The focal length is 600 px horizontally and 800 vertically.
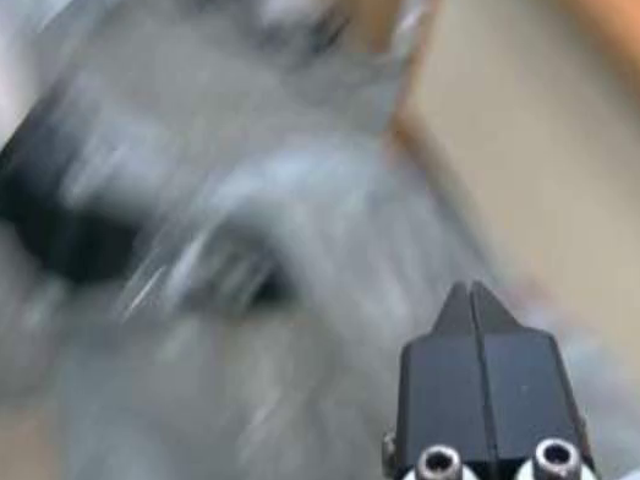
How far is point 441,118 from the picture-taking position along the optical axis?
476mm

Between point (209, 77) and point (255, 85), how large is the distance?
0.07 m

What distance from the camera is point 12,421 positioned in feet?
1.87

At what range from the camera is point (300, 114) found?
954 mm

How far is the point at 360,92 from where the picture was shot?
103.2cm

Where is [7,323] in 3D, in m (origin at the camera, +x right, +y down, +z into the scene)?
(-0.295, 0.061, 0.634)

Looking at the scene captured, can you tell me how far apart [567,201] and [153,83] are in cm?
68.1

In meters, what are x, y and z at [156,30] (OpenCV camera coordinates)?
(-0.245, -0.242, 0.982)

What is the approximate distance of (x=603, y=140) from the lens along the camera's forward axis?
337 mm

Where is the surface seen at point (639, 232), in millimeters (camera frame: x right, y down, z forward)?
(186, -4, 322)

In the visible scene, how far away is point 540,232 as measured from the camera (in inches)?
15.49

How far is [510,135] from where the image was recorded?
0.41 meters

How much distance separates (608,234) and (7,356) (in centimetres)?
54.3

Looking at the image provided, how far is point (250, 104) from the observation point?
939mm

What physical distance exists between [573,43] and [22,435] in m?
0.51

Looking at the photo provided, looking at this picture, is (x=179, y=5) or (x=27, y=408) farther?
(x=179, y=5)

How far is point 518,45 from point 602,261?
0.12 m

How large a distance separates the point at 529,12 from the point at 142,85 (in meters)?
0.65

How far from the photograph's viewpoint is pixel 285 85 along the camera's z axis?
99.2 cm
